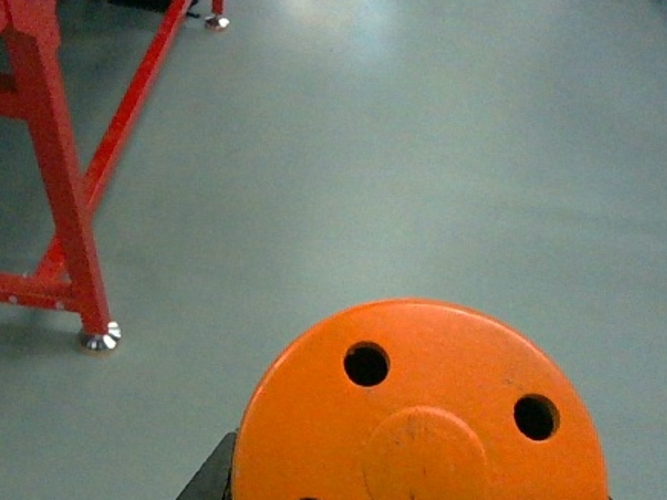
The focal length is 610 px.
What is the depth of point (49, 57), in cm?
72.0
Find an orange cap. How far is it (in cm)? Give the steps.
Position in the image: (422, 496)
Endpoints: (233, 470), (603, 470)
Size in the image = 603 - 233 = 370 px
Actual size ≈ 4.5 cm
Depth = focal length · actual size / size in the image = 610 · 4.5 / 370 = 7.4 cm
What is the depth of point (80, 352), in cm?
121.3
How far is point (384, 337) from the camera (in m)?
0.076
